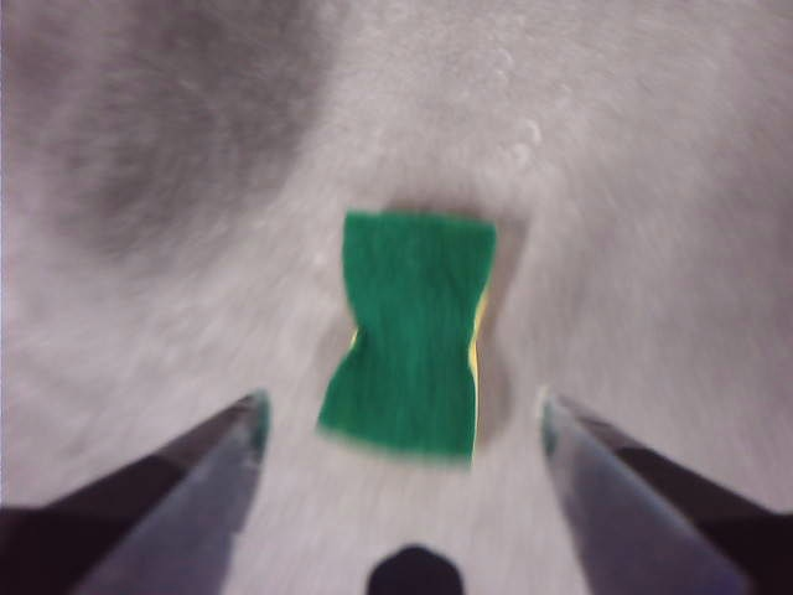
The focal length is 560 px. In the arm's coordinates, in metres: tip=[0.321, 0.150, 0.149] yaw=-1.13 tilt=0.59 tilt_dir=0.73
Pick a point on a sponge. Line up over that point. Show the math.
Sponge: pixel (400, 396)
Spot straight below the gripper: (455, 419)
Offset right in the image ≈ -0.023 m
Offset up in the image ≈ 0.008 m
Image right, in the arm's axes = (cos(yaw), sin(yaw)) = (cos(-1.13), sin(-1.13)) = (0.427, -0.904)
Image up, in the arm's axes = (-sin(yaw), cos(yaw)) = (0.904, 0.427)
Move = offset right × image right + offset up × image up = -0.023 × (0.427, -0.904) + 0.008 × (0.904, 0.427) = (-0.003, 0.024) m
New position = tip + move = (0.321, 0.150) + (-0.003, 0.024) = (0.318, 0.174) m
Length of the move = √((-0.003)² + 0.024²) = 0.024 m
Already lined up (within 0.02 m)? 0.024 ≥ 0.02, so no
